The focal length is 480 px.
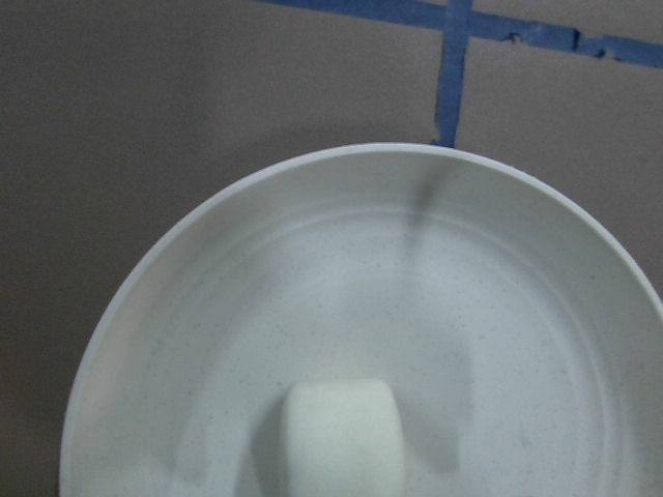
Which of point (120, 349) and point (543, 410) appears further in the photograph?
point (543, 410)

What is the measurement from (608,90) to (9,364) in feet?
0.801

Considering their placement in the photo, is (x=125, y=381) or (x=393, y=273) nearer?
(x=125, y=381)

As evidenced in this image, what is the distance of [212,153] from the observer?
0.176 m

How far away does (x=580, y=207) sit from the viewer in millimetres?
186

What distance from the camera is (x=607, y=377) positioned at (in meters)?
0.181

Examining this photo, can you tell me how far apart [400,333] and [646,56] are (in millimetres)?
147

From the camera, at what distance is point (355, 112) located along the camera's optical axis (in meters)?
0.181

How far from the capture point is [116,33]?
0.174 meters

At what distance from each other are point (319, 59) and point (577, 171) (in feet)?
0.354

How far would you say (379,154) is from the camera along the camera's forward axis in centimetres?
16.0

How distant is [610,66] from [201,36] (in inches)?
6.22

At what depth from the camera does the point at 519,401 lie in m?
0.183

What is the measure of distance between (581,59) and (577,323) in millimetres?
103

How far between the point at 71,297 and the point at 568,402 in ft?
0.617

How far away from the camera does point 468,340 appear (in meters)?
0.182

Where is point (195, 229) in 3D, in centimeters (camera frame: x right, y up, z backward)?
(-4.5, 0.7, -15.8)

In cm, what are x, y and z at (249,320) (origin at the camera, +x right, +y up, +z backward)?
(-3.0, -2.5, -17.7)

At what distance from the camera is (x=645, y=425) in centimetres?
17.7

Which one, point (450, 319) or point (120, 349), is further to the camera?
point (450, 319)

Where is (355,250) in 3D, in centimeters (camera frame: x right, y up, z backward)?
(0.9, 0.0, -18.0)
